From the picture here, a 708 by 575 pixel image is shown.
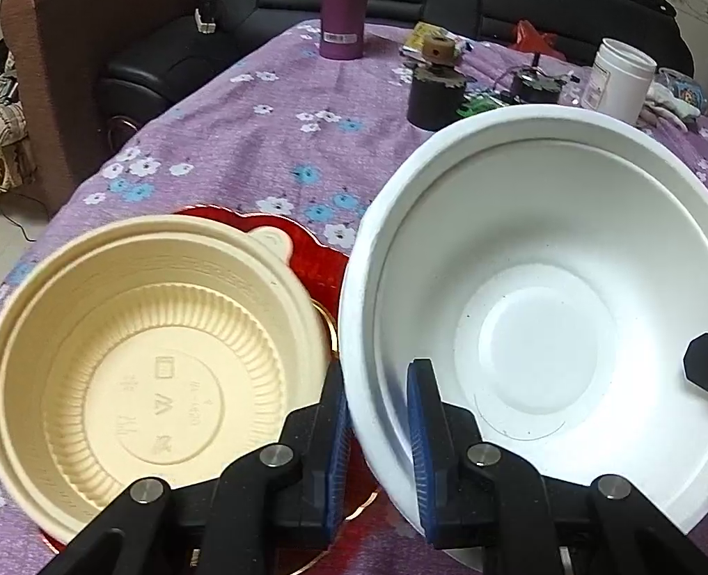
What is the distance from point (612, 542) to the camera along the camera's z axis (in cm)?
5.3

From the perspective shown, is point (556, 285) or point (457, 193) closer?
point (457, 193)

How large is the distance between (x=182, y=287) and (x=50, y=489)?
0.374 feet

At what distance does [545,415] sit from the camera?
14.8 cm

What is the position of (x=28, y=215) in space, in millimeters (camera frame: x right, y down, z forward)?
(-1338, -267, 1370)

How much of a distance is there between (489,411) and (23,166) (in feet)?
5.29

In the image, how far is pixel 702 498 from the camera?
0.09 metres

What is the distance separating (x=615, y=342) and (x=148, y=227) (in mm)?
210

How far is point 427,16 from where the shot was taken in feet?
4.03

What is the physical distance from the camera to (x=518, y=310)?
0.16m

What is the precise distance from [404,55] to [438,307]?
51.9 cm

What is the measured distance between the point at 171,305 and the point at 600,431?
7.91 inches

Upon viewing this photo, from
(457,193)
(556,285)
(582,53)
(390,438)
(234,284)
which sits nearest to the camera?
(390,438)

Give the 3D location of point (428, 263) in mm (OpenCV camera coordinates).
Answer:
(25, -8, 143)

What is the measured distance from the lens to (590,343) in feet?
0.51

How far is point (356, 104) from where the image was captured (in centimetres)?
43.9

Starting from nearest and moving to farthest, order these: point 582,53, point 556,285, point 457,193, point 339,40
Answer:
point 457,193 < point 556,285 < point 339,40 < point 582,53

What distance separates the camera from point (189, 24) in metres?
1.30

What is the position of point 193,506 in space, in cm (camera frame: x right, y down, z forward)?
(-3.2, 4.3, 7.3)

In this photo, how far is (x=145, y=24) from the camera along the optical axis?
1170mm

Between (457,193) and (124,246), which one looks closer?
(457,193)

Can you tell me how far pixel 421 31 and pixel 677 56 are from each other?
133.6cm

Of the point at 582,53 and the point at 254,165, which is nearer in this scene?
the point at 254,165
